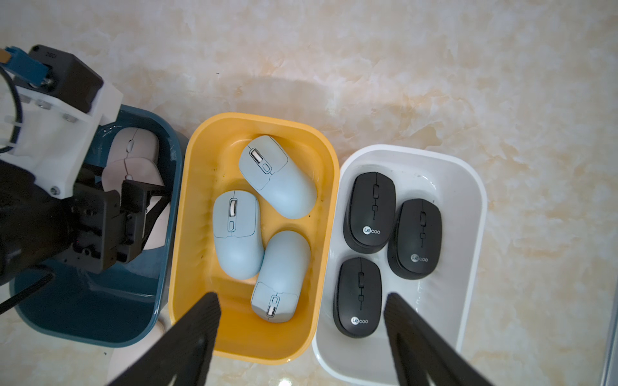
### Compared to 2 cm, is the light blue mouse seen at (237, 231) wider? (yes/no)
Yes.

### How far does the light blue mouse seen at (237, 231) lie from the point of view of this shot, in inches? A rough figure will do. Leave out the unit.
10

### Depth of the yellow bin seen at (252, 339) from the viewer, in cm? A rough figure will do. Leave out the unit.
25

